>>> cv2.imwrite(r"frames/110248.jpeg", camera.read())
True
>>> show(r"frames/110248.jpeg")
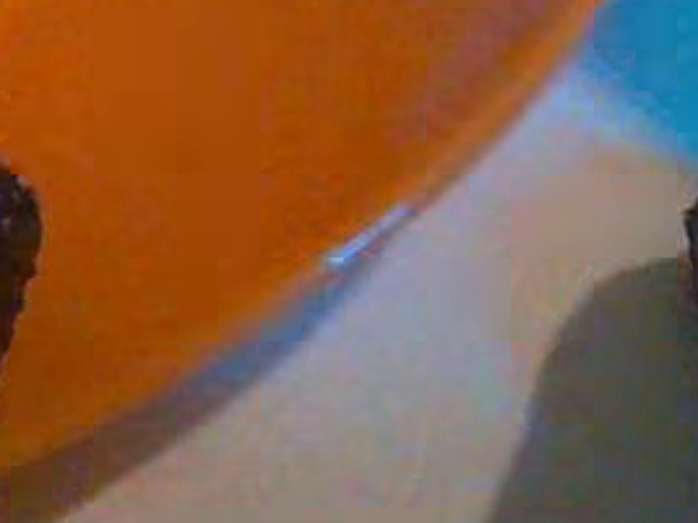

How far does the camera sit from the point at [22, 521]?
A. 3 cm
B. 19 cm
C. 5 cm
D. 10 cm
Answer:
D
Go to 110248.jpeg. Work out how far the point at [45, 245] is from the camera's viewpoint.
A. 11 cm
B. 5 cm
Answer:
A
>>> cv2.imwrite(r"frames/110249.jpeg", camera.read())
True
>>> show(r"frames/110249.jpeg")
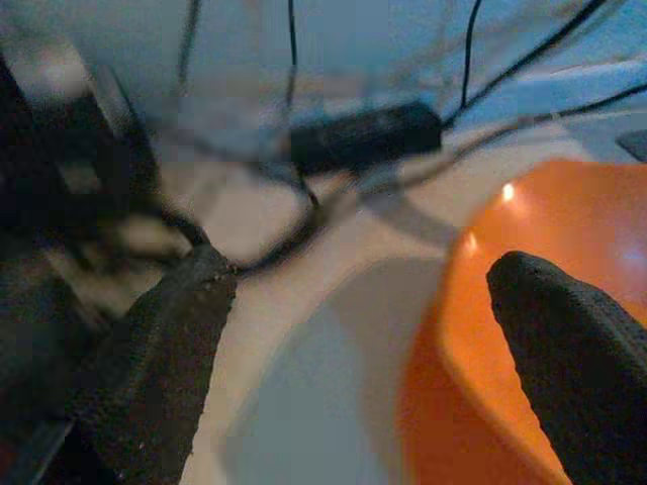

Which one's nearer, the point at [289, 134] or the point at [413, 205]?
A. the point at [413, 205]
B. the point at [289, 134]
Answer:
A
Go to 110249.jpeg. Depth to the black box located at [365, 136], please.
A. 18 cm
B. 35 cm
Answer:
B
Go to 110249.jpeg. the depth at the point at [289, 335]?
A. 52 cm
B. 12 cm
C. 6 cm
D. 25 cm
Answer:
D
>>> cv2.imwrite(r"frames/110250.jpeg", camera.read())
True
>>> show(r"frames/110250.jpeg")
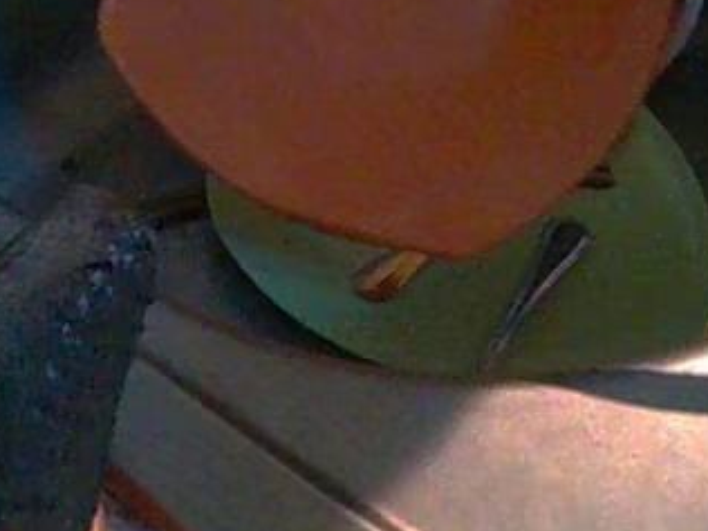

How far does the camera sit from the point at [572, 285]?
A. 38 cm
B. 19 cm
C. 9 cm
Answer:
A
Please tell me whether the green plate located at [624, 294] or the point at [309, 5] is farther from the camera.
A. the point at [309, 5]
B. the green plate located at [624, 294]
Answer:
B
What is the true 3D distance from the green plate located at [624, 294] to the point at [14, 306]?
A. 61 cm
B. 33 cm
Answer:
B
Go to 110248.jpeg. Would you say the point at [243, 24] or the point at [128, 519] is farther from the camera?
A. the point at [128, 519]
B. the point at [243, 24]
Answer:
B
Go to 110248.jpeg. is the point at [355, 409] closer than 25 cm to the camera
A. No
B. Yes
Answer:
B
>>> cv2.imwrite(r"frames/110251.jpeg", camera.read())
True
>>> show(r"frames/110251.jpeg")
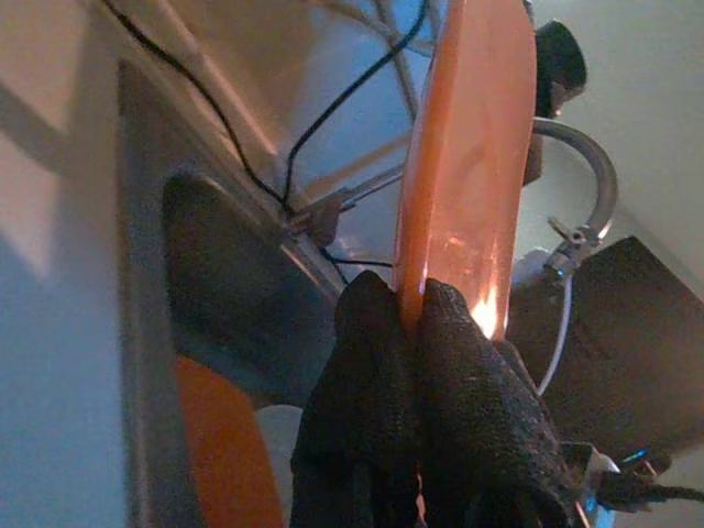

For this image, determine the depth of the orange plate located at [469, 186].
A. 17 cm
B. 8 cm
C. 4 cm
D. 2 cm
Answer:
A
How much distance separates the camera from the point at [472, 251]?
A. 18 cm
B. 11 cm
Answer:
A
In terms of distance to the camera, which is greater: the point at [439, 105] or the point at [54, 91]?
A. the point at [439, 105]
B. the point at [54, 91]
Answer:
B
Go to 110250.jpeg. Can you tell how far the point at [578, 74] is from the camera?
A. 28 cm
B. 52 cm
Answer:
A
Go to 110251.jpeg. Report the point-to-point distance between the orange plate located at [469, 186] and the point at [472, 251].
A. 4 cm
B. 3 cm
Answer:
B
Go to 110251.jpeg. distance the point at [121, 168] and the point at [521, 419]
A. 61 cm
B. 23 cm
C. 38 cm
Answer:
B
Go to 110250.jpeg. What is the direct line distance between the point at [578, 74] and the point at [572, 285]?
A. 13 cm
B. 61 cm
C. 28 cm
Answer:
A
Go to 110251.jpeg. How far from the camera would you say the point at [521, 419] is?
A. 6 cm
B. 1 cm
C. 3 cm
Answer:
A
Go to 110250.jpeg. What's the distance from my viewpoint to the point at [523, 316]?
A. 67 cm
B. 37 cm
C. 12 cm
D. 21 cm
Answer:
B
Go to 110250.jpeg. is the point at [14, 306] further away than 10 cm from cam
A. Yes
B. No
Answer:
B
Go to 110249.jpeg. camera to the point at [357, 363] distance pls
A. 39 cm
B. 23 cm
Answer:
B
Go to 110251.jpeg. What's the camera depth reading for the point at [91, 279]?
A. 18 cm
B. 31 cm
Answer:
A
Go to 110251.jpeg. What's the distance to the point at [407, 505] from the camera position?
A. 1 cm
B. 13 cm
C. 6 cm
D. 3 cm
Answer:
C
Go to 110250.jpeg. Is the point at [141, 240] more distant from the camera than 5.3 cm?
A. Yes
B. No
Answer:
A
